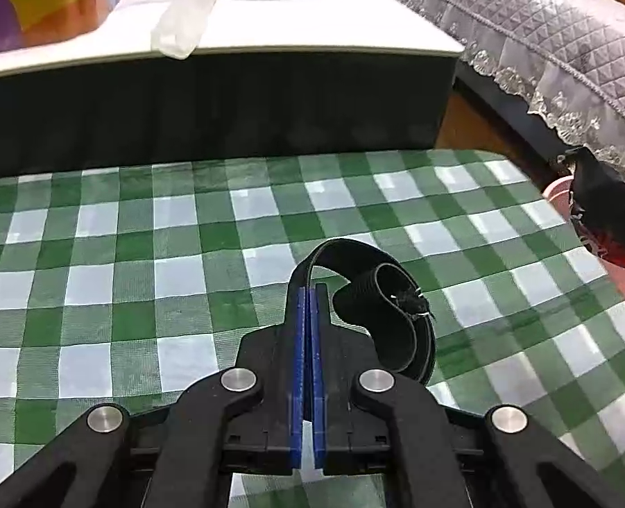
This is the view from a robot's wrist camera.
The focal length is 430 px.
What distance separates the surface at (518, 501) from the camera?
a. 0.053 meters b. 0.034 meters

a

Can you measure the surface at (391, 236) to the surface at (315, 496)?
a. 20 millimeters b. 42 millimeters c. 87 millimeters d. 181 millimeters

d

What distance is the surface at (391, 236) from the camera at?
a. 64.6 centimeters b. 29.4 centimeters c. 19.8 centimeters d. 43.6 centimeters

b

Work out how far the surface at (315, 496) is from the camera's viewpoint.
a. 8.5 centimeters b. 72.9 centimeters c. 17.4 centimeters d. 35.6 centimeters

c

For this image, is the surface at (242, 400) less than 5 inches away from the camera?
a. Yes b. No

a

